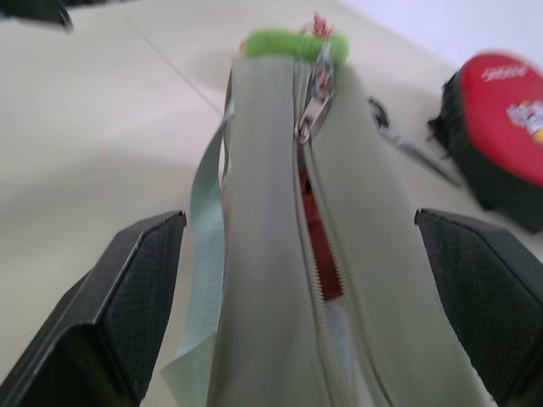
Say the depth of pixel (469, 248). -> 3.0 inches
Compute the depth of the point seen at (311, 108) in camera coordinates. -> 5.9 inches
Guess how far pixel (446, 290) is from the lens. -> 3.3 inches
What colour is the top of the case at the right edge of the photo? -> Red
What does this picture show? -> A pale zippered pouch lies partly open on a light surface between two dark gripper fingers, with a fuzzy green item at its far end and a red and black case nearby.
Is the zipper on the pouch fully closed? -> No, it is partly open.
